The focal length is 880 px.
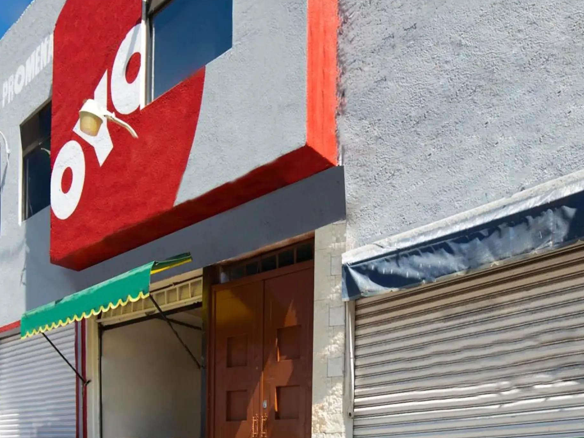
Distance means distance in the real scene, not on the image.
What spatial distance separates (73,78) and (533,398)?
765cm

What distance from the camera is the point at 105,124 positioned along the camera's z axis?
10240mm

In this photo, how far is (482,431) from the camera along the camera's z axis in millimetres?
5887

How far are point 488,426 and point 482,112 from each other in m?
2.14

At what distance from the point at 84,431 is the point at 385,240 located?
6114mm

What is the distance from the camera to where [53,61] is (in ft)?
39.1

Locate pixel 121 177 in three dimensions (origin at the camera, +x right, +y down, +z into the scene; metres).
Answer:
(-1.83, -0.46, 9.70)

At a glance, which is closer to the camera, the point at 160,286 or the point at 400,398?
the point at 400,398

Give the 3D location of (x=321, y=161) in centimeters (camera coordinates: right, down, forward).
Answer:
(25, -48, 736)

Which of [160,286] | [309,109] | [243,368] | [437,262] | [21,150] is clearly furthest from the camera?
[21,150]

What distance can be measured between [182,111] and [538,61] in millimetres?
4105

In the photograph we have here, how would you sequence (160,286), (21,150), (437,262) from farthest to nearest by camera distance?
(21,150) > (160,286) > (437,262)

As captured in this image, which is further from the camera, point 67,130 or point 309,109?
point 67,130

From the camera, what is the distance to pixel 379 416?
267 inches

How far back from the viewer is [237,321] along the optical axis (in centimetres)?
862

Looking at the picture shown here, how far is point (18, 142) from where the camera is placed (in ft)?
44.4

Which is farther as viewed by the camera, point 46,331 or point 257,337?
point 46,331

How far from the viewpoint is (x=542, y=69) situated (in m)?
5.63

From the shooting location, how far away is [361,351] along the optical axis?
7031 millimetres

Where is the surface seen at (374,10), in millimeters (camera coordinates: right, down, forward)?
(681, -1716, 7190)

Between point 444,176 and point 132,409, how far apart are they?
22.4ft

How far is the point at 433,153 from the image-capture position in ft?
21.1

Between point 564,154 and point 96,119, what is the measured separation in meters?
5.19
